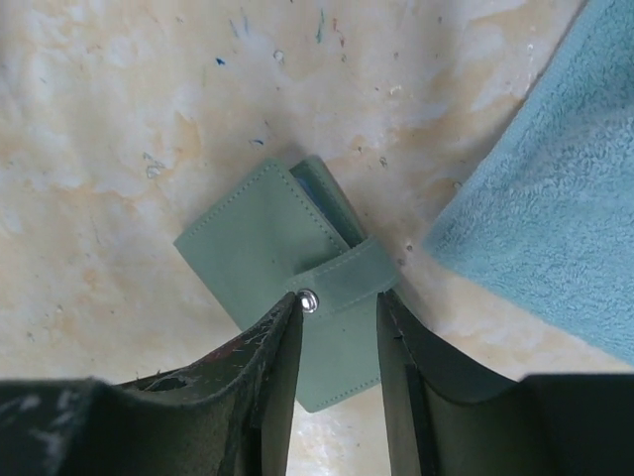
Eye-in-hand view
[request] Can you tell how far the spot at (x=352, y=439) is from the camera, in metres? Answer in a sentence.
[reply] In this image, the depth of the spot at (x=352, y=439) is roughly 0.231 metres.
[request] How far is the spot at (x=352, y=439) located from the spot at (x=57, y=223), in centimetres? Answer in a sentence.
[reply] A string stretched from the spot at (x=352, y=439) to the spot at (x=57, y=223) would measure 19.9 centimetres.
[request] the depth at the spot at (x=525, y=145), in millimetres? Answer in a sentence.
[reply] The spot at (x=525, y=145) sits 137 millimetres from the camera.
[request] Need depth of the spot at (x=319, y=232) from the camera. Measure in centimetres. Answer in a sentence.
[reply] In camera coordinates, the spot at (x=319, y=232) has a depth of 17.0 centimetres.
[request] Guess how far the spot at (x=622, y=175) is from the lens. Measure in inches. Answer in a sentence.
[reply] The spot at (x=622, y=175) sits 4.5 inches from the camera.
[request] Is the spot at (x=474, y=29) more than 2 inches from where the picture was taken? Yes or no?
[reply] yes
